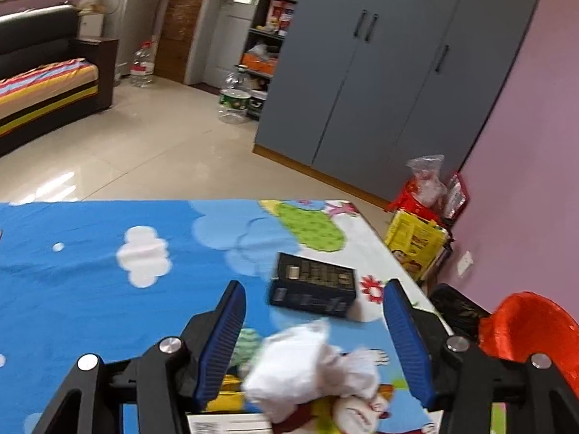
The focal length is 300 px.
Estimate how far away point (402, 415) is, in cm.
22.2
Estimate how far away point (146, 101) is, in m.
2.090
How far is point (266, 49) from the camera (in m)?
2.112
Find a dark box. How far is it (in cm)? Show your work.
Position in the image: (312, 290)
Edges: (272, 278), (356, 297)
Span in pixels = √((356 - 272)² + (297 - 278)²) = 86 px
True span ≈ 8.3 cm
Distance from the camera = focal length · true span / span in pixels = 300 · 8.3 / 86 = 29.0 cm
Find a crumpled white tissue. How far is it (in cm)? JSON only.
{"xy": [307, 372], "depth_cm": 16.7}
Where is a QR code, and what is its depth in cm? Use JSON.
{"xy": [206, 432], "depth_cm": 15.5}
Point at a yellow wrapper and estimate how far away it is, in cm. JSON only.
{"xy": [225, 401], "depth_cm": 17.4}
